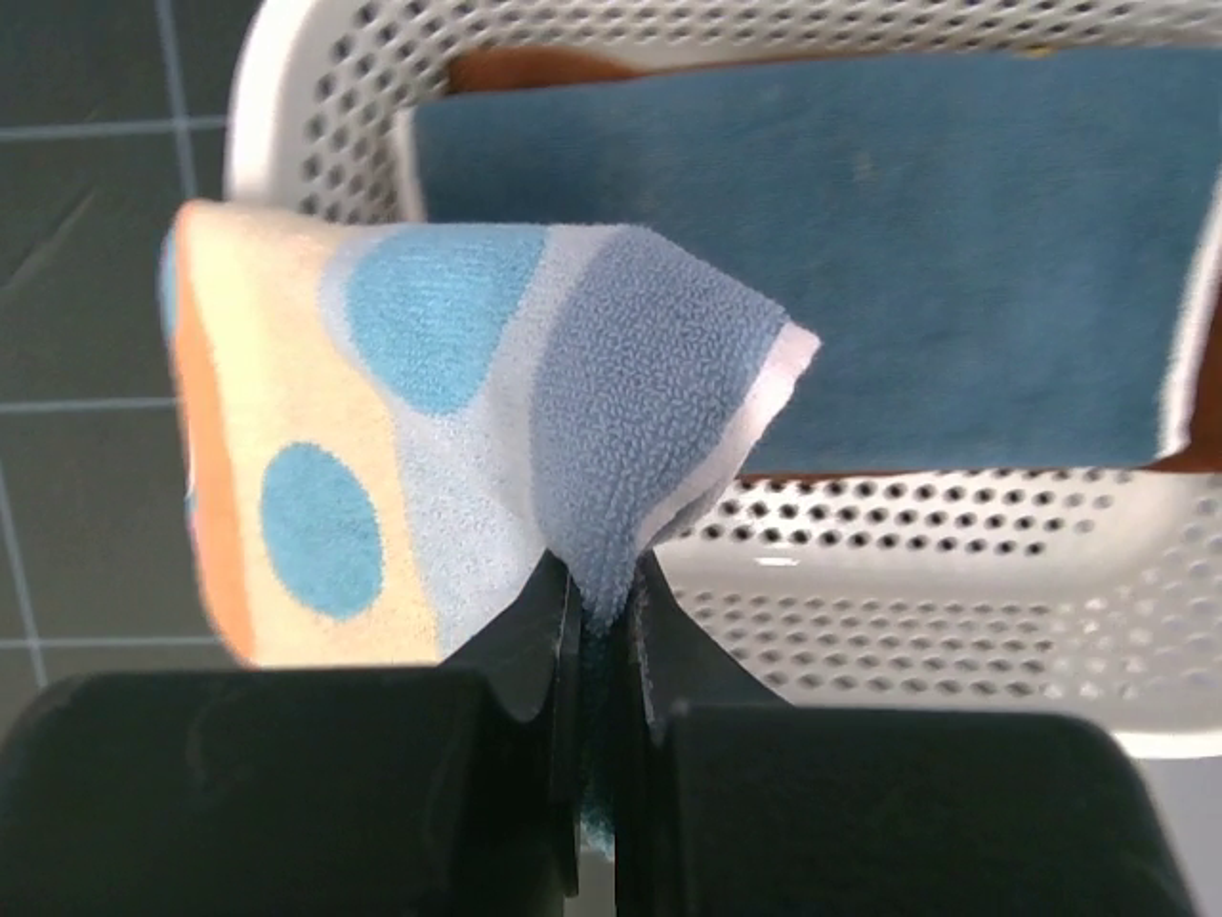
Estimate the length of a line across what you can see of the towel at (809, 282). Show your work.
Physical size ≈ 13.0 cm
Endpoints: (808, 63), (810, 472)
Size in the image = √((810 - 808)² + (472 - 63)²) = 409 px
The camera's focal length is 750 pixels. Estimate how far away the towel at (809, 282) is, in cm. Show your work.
Distance from the camera = focal length × physical size / size in the image = 750 × 13.0 / 409 = 23.8 cm
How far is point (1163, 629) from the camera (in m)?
0.28
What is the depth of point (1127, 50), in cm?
21.5
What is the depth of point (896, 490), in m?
0.30
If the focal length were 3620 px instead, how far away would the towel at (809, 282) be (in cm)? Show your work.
Distance from the camera = focal length × physical size / size in the image = 3620 × 13.0 / 409 = 115.1 cm
